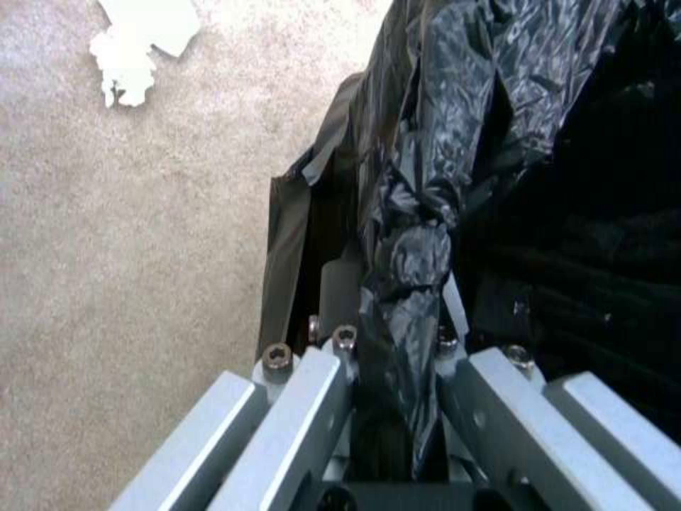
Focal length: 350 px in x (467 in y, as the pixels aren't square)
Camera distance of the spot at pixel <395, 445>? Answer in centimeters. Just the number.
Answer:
9
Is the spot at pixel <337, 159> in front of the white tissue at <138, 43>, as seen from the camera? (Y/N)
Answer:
Y
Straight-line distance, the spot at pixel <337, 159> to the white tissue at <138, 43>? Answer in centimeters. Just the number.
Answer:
40
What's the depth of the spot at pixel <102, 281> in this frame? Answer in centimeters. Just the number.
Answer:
35
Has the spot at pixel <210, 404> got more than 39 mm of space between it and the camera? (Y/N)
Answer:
Y
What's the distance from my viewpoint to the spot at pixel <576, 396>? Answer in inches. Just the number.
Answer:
3
